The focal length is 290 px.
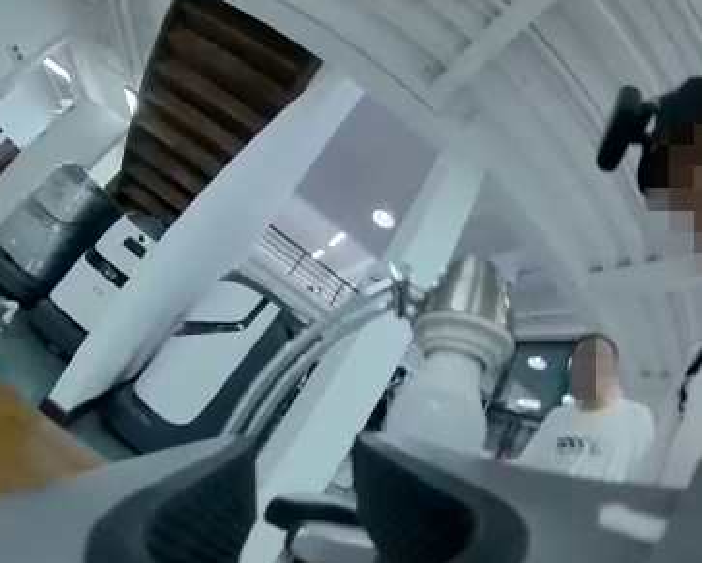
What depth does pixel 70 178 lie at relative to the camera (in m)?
1.468

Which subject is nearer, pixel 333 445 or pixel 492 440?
pixel 333 445

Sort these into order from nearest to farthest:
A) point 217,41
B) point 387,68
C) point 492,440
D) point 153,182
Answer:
point 387,68, point 217,41, point 153,182, point 492,440

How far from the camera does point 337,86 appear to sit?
1542mm

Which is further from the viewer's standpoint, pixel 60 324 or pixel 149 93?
pixel 149 93

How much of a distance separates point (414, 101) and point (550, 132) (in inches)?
31.08

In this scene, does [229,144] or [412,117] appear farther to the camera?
[229,144]

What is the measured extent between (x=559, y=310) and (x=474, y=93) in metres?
5.681

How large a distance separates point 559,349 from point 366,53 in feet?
21.115

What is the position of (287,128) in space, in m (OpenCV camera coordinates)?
(-0.299, -0.772, 1.343)

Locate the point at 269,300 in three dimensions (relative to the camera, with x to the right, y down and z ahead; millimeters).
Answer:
(-391, 94, 1365)

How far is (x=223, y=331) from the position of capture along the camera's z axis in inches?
49.18

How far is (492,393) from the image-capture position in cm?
600.8

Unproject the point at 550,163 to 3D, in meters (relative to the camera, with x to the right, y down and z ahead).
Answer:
(1.229, -0.712, 1.594)

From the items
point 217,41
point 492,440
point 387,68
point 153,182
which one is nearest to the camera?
point 387,68

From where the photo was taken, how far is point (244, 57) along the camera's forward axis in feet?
5.619

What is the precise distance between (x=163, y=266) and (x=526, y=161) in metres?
2.081

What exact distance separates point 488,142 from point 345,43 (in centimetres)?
98.5

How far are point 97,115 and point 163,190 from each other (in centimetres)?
148.9

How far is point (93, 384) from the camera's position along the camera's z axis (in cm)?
88.0

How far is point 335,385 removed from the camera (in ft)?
3.208

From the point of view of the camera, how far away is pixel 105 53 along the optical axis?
2.034 meters

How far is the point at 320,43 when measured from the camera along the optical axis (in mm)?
1388
